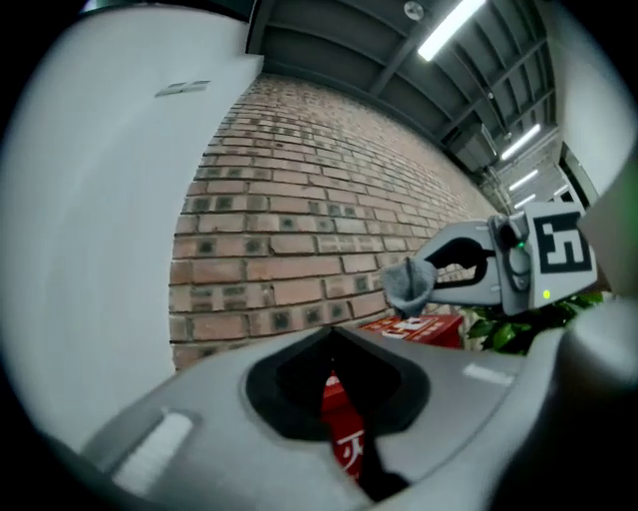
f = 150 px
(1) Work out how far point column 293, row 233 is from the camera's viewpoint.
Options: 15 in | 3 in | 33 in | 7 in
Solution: 15 in
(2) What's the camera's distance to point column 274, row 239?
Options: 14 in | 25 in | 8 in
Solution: 14 in
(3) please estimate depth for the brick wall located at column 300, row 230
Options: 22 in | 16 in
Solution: 16 in
